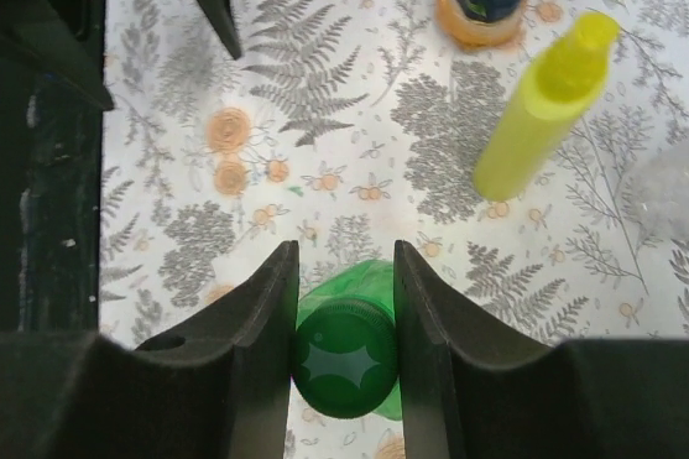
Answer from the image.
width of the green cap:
1.0 inches
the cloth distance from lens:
15.3 inches
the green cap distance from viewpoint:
4.4 inches
